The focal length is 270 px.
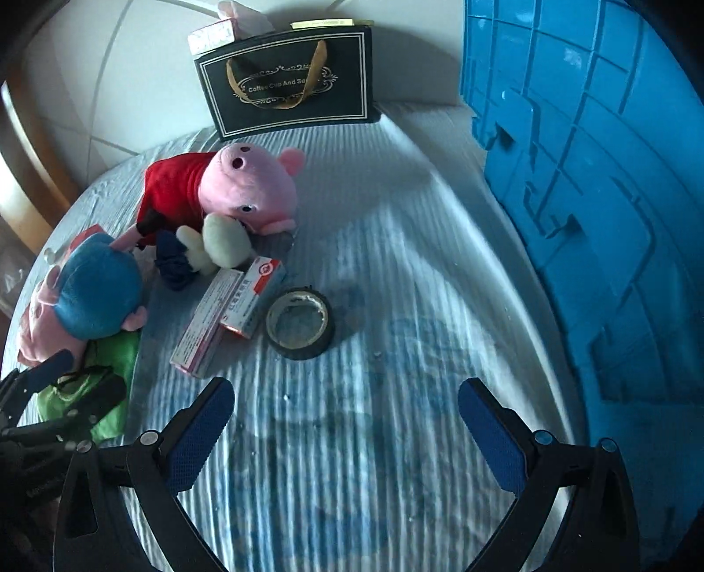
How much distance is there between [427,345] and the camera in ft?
0.643

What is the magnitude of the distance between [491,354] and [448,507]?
0.119m

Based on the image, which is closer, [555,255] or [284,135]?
[555,255]

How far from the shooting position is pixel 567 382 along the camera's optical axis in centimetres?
16.3

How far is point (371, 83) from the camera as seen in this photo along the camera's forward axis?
1.036 feet

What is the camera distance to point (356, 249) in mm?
244

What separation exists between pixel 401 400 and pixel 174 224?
9.45 inches

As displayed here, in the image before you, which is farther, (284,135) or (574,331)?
(284,135)

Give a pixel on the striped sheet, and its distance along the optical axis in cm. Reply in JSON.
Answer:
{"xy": [396, 273], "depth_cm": 22.9}

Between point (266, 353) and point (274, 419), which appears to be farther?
point (266, 353)

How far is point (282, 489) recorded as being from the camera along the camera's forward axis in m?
0.151

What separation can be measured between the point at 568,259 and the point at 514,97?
13.3 centimetres

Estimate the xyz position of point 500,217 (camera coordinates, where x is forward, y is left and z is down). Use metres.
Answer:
(0.255, -0.170, -0.091)

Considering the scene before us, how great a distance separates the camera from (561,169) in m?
0.111

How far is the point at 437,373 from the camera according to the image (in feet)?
0.607

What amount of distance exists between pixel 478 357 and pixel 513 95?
206 millimetres

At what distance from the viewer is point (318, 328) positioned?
0.682 feet

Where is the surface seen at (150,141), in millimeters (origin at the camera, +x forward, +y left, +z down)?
(447, 481, -388)
